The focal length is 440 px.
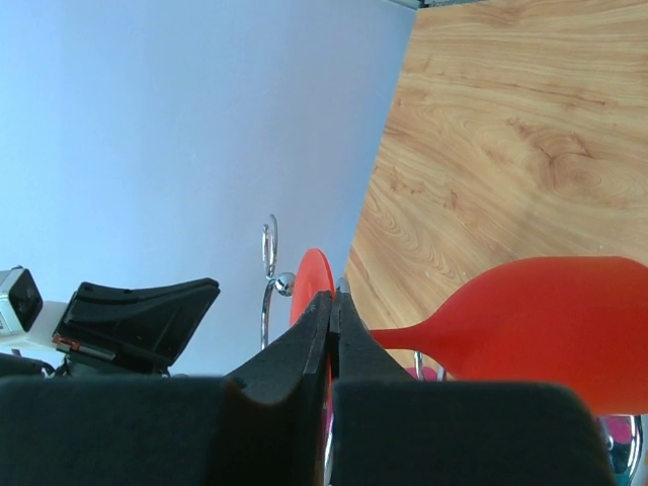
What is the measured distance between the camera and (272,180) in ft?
2.749

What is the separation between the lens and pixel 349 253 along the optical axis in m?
0.871

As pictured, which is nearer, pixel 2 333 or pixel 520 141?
pixel 2 333

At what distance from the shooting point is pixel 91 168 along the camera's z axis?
76.2 cm

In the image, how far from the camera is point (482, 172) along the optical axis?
1.624 ft

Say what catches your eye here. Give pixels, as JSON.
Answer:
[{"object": "red wine glass", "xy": [575, 323]}]

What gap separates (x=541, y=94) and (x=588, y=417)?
1.528 ft

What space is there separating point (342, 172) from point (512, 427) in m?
0.843

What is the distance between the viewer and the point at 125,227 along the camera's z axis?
81.7 cm

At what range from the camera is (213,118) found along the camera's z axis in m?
0.769

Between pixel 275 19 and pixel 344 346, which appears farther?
pixel 275 19

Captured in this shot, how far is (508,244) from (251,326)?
2.163 feet

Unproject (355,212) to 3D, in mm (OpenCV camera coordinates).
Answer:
(68, -64, 903)

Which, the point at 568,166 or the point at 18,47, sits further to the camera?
the point at 18,47

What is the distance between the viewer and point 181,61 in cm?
72.1

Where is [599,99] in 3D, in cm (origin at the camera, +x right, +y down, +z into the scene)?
(23.5, -12.2, 35.2)

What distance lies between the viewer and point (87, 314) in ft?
1.260

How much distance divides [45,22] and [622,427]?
0.851 metres
